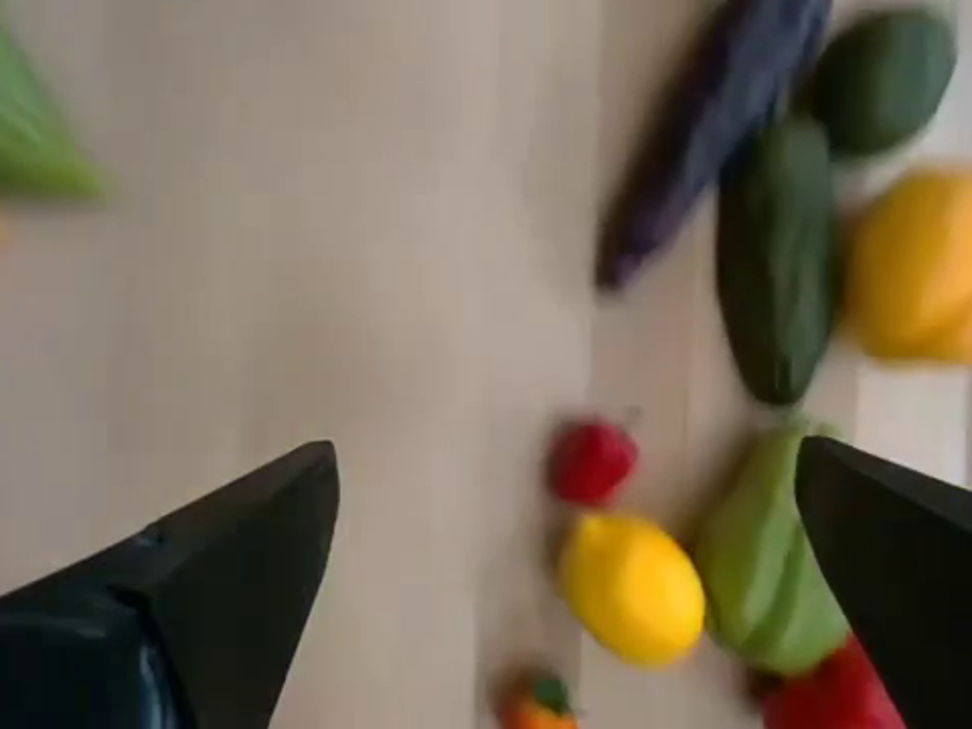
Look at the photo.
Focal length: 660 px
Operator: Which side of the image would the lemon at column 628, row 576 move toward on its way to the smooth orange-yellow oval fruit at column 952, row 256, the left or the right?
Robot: right
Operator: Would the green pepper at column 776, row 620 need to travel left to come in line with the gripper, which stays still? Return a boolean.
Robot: true
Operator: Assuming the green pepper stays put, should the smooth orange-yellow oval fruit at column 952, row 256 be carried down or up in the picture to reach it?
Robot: down
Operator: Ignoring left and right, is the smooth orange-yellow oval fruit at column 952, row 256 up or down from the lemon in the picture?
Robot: up
